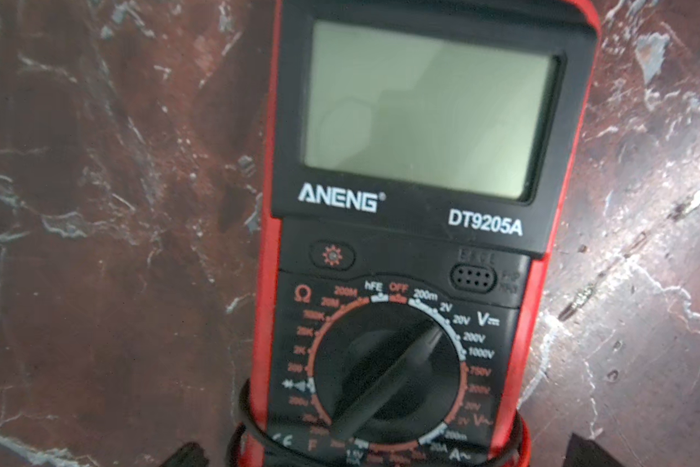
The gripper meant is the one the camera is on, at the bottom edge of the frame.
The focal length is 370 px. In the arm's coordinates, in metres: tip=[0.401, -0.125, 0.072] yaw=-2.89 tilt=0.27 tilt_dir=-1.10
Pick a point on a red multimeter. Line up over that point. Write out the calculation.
Red multimeter: pixel (430, 66)
Where the gripper would land: (391, 408)
Error right in the picture ≈ 0.010 m
Error up in the picture ≈ 0.091 m
Picture right, in the arm's axes = (cos(yaw), sin(yaw)) = (cos(-2.89), sin(-2.89)) = (-0.969, -0.249)
Picture up, in the arm's axes = (-sin(yaw), cos(yaw)) = (0.249, -0.969)
Move = error right × picture right + error up × picture up = 0.010 × (-0.969, -0.249) + 0.091 × (0.249, -0.969) = (0.013, -0.091) m
New position = tip + move = (0.401, -0.125) + (0.013, -0.091) = (0.414, -0.216) m
Length of the move = √(0.013² + (-0.091)²) = 0.092 m
Lined up before moving (within 0.02 m)? 0.092 ≥ 0.02, so no
